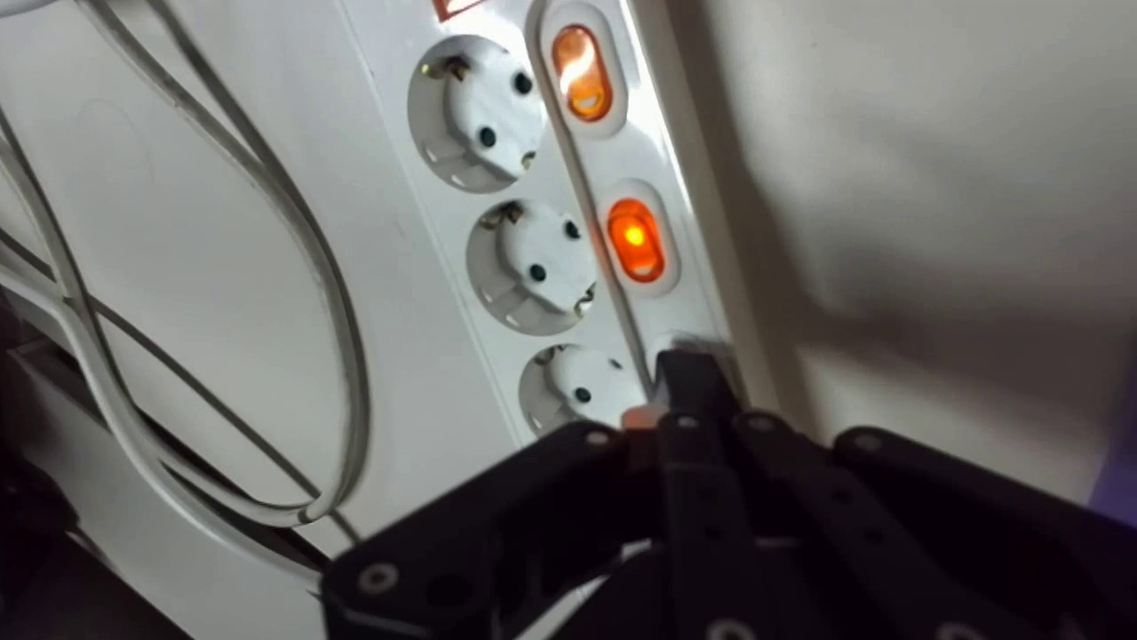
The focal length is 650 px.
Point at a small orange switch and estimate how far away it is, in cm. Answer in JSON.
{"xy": [578, 63], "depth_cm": 15.1}
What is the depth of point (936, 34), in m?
0.15
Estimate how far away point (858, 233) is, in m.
0.18
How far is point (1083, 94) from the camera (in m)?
0.15
